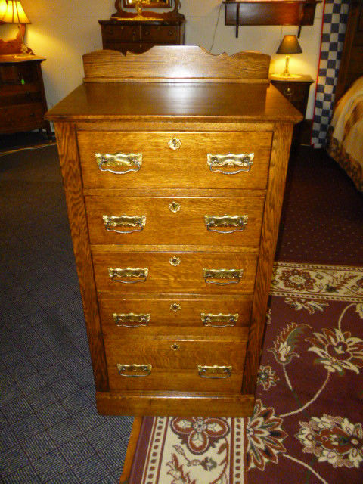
**In the real world, how wide is the antique oak chest of drawers at pixel (174,221)?**
2.5 feet

**The antique oak chest of drawers at pixel (174,221) or the dresser base molding: which one is farther away from the camera?**
the dresser base molding

**How long do you think the antique oak chest of drawers at pixel (174,221) is?**
4.5 feet

**The length of the wooden drawer at pixel (176,159) is what?**
2.1 feet

**What's the overall length of the dresser base molding?**
2.3 feet

